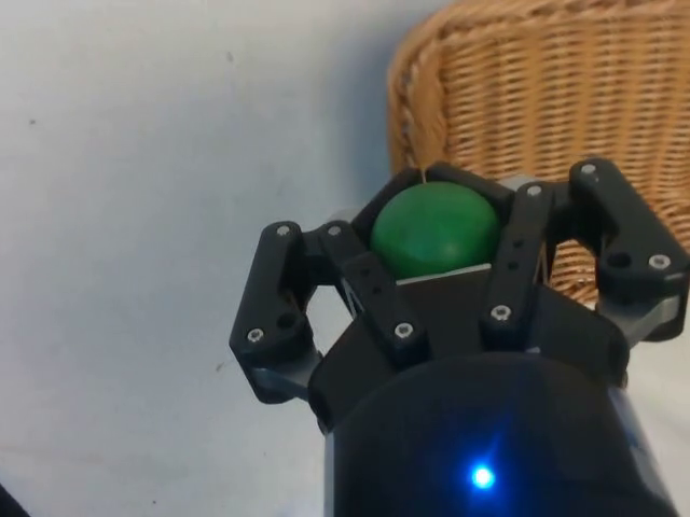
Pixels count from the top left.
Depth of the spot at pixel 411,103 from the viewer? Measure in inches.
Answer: 11
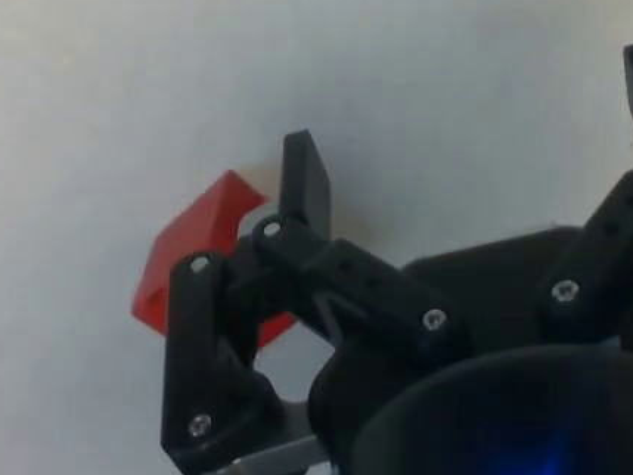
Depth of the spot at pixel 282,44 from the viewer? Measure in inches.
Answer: 13
